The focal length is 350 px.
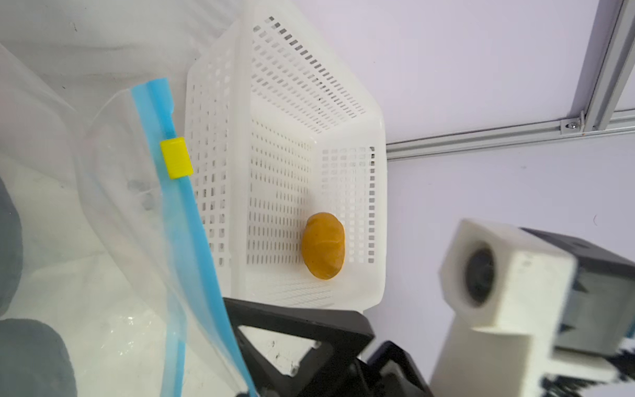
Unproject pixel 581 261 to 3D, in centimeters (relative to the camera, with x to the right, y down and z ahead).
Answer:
(7.6, 1.8, 11.9)

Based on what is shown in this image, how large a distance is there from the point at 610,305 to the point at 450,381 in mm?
61

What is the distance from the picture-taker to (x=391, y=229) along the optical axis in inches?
33.13

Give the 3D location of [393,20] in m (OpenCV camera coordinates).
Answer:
(0.097, -0.226, 0.516)

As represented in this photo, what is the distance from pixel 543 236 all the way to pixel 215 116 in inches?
8.91

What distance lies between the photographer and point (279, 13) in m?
0.31

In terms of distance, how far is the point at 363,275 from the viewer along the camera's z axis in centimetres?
53.4

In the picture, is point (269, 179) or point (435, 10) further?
point (435, 10)

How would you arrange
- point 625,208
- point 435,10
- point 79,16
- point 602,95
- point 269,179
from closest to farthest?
point 79,16 → point 269,179 → point 435,10 → point 602,95 → point 625,208

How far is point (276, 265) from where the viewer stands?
46.0cm

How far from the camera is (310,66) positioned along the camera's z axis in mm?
394

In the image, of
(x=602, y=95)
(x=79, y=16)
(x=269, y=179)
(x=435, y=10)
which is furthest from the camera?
(x=602, y=95)

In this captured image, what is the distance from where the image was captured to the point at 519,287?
0.386ft

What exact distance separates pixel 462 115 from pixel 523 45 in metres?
0.18

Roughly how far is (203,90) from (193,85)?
28 millimetres

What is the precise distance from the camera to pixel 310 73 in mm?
406

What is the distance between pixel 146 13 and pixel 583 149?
76.9cm

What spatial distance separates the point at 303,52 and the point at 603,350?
32.1cm

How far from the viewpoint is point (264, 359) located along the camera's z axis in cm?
17.5

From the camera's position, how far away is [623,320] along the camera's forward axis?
124 millimetres

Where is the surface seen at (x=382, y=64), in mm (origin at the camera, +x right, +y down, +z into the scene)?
(96, -200, 600)

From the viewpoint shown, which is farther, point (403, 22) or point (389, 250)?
point (389, 250)

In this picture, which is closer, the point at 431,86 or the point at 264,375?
the point at 264,375
